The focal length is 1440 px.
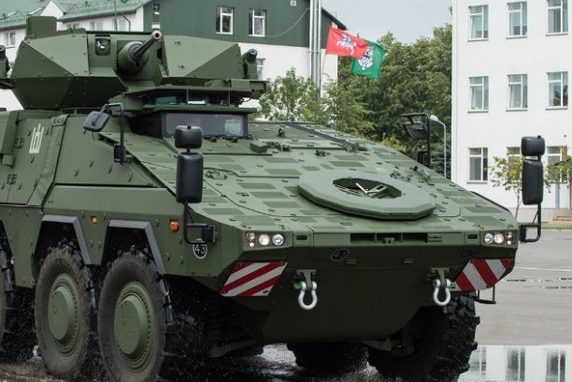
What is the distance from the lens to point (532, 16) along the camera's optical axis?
5718cm

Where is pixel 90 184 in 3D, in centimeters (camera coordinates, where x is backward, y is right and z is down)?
(-1081, -147, -5)

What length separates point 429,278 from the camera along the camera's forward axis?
9.94m

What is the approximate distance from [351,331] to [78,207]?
2339 millimetres

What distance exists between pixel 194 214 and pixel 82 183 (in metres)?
1.91

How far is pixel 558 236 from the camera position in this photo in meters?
40.8

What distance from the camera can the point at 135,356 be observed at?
10013 mm

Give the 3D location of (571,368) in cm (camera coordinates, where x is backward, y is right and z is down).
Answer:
(-1198, 237, 147)

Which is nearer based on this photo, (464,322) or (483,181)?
(464,322)

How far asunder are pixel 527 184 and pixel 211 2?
54.8 metres

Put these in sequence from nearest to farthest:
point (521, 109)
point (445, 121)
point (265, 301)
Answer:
point (265, 301) → point (521, 109) → point (445, 121)

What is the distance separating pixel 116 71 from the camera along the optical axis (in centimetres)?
1264

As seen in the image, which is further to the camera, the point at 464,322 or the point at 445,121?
the point at 445,121

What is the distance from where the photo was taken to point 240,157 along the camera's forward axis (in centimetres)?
1085

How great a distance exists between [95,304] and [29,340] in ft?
6.11

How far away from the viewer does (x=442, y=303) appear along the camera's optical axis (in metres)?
9.93

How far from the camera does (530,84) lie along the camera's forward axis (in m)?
57.4

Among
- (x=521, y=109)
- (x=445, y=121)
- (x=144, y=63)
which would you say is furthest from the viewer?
(x=445, y=121)

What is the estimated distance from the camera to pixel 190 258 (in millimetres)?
9369

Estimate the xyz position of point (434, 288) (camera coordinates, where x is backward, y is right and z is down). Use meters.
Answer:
(-10.02, 1.03, 0.68)

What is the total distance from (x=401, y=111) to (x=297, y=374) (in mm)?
67241

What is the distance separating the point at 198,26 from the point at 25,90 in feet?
168
